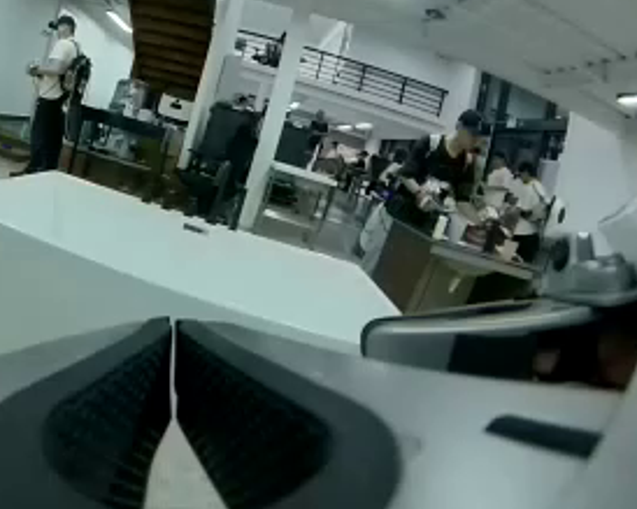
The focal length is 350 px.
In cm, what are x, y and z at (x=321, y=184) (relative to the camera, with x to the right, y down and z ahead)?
(5.7, -76.3, 402.0)

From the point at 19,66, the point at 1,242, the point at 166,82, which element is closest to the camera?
the point at 1,242

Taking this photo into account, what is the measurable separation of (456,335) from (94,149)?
13.974 ft

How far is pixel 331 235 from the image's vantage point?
4816mm

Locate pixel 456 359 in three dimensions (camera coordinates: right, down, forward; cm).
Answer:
(6.4, 4.9, 17.6)

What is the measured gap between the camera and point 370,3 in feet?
12.162

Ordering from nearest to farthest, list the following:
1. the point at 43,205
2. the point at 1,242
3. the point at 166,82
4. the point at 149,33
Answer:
the point at 1,242 → the point at 43,205 → the point at 149,33 → the point at 166,82

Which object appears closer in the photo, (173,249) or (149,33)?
(173,249)

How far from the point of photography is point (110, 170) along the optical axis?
3.508 meters

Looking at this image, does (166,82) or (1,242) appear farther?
(166,82)

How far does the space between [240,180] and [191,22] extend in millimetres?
2525

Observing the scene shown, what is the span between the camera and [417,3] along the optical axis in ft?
11.311

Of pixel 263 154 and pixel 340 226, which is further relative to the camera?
pixel 340 226

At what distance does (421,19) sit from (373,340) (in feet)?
15.588

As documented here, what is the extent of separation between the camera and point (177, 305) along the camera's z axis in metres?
0.854

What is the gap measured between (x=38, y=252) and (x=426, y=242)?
71.50 inches

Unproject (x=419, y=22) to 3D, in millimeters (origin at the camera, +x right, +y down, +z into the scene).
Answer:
(1423, -2636, 3859)

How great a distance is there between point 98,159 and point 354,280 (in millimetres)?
3414

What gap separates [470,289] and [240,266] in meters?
1.835

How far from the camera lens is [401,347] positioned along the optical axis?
0.185m

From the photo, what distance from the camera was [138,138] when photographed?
3.642m

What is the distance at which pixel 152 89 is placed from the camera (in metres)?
4.369

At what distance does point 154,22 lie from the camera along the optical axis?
12.860 ft
